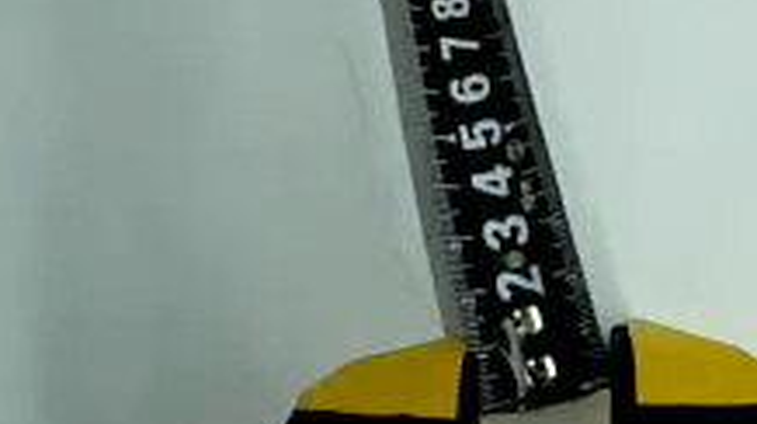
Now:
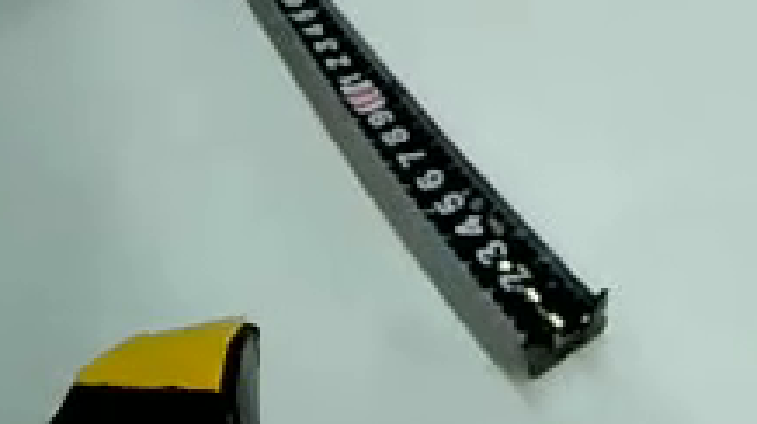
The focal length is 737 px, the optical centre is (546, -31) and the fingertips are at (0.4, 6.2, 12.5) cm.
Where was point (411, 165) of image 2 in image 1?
[454, 57]
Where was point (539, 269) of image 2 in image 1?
[550, 280]
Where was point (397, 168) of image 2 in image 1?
[432, 58]
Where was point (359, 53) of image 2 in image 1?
out of view
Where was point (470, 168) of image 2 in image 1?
[526, 92]
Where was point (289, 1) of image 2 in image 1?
out of view
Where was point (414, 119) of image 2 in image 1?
out of view
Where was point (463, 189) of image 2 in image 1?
[506, 120]
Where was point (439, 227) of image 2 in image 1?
[449, 168]
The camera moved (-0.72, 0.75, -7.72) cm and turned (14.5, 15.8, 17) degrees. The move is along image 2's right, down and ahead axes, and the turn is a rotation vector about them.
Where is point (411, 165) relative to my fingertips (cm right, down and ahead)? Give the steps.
Same point in image 1: (454, 57)
Lens distortion: small
With the camera's turn undone = (454, 57) rotated by (-14.5, -15.8, -17) degrees = (287, 330)
Disparity in y = 330 - 165 = 165 px
Pixels from centre = 330 - (-31) = 361 px
Depth = (focal length · move down - pixels from centre · move ahead) / disparity = (737 · 0.75 - 361 · (-7.72)) / 165 = (552.75 - (-2786.92)) / 165 = 3339.67 / 165 = 20.2 cm
Right of the camera ≈ -3.8 cm
Down from the camera ≈ 5.6 cm
From the fingertips = (right, down, depth) - fingertips = (-3.8, 5.6, 20.2) - (0.4, 6.2, 12.5) = (-4.2, -0.6, 7.7) cm
Between the fingers? no
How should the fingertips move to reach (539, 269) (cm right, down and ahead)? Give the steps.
Same point in image 1: (550, 280)
Lens distortion: large, but it has little effect on this depth
With the camera's turn undone = (550, 280) rotated by (-14.5, -15.8, -17) degrees = (469, 554)
Disparity in y = 554 - 269 = 285 px
Pixels from centre = 554 - (-31) = 585 px
Depth = (focal length · move down - pixels from centre · move ahead) / disparity = (737 · 0.75 - 585 · (-7.72)) / 285 = (552.75 - (-4516.2)) / 285 = 5068.95 / 285 = 17.8 cm
Right of the camera ≈ -0.2 cm
Down from the camera ≈ 7.7 cm
From the fingertips = (right, down, depth) - fingertips = (-0.2, 7.7, 17.8) - (0.4, 6.2, 12.5) = (-0.6, 1.5, 5.3) cm
Between the fingers? no
